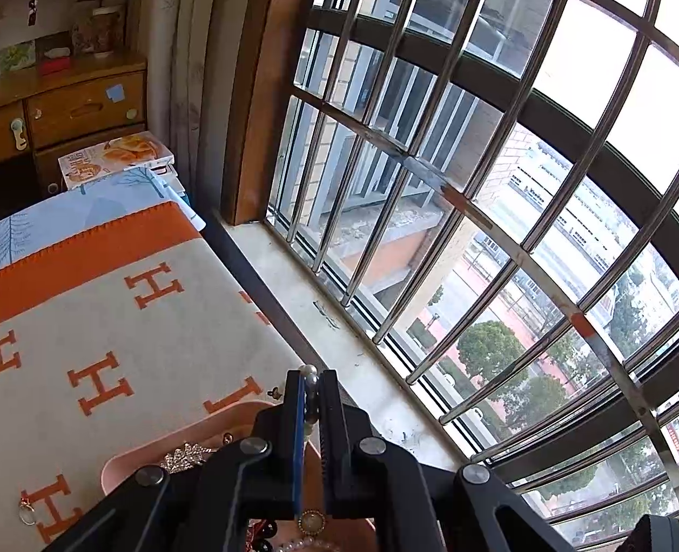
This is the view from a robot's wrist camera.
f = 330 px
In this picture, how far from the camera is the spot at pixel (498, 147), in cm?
approx. 40.2 centimetres
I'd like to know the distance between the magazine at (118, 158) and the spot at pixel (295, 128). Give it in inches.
approx. 16.7 inches
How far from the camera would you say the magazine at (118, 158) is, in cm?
approx. 56.2 centimetres
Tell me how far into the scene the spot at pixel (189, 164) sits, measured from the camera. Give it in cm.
approx. 90.7 centimetres
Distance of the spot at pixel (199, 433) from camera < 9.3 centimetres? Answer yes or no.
no
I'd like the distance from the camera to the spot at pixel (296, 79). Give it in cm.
approx. 65.1 centimetres
